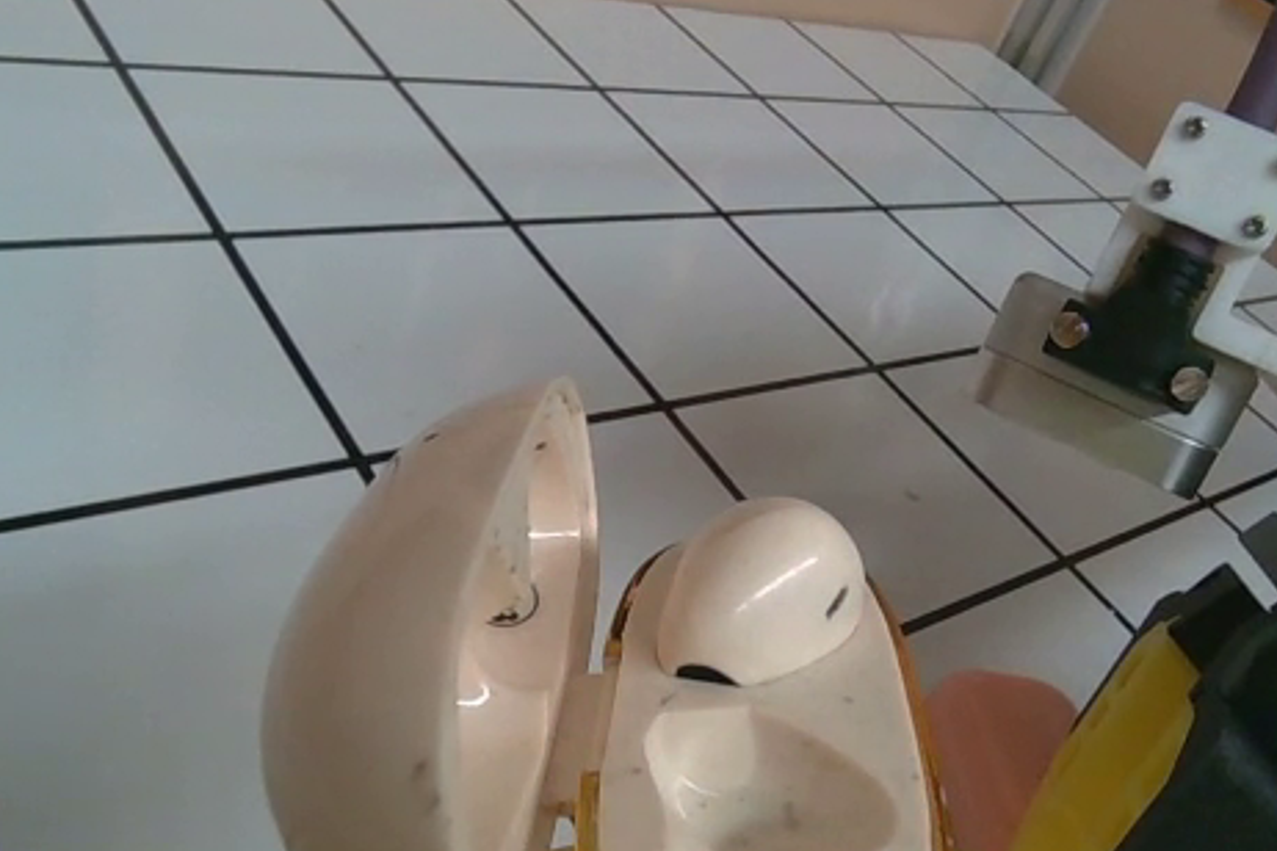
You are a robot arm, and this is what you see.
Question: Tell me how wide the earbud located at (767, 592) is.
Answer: 16 mm.

